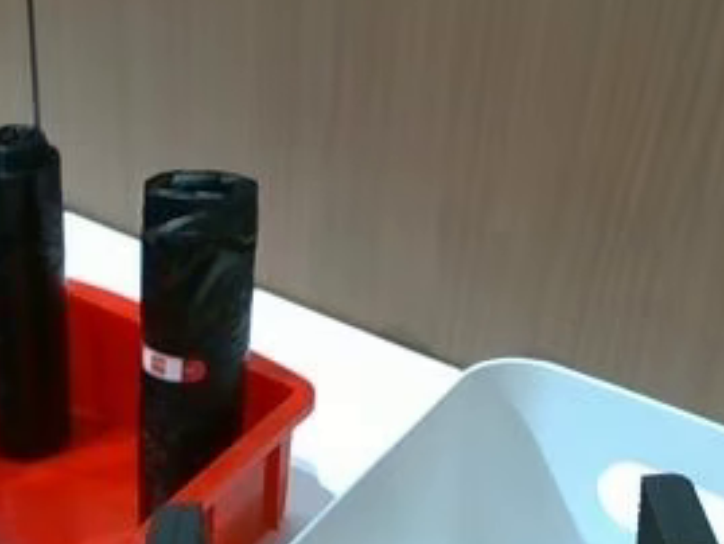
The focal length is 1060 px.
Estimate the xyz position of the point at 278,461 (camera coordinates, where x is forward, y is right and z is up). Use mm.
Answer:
(474, -36, -83)

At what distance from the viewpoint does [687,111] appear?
0.488 m

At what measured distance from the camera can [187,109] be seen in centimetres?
65.1

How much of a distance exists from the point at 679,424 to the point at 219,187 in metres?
0.202

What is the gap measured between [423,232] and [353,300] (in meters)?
0.074

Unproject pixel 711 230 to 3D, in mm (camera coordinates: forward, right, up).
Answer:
(505, 169, 20)

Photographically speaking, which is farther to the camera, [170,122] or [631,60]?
[170,122]

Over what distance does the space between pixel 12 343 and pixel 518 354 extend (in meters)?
0.269

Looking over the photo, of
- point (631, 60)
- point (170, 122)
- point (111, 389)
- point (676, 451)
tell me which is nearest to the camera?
point (676, 451)

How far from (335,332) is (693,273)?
0.726 feet

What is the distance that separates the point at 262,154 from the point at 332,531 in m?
0.328

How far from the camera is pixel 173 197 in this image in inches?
16.37

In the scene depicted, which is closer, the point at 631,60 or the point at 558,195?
the point at 631,60

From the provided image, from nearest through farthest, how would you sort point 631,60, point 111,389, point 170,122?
1. point 631,60
2. point 111,389
3. point 170,122

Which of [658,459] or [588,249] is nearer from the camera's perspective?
[658,459]

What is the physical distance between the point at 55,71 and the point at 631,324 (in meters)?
0.406

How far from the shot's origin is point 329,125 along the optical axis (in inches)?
23.68

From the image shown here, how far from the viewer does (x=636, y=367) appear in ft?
1.832

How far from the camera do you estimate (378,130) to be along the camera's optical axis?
585 mm

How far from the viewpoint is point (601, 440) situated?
420 millimetres

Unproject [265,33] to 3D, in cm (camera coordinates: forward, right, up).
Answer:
(59.8, -5.5, 13.6)

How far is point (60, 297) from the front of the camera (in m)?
0.492

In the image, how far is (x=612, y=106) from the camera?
50.7 cm
